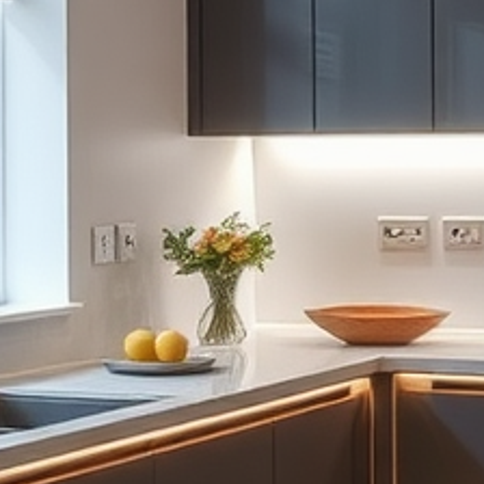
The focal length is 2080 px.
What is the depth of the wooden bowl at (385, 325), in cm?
500.8
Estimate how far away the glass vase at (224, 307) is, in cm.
487.9
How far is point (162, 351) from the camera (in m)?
4.496
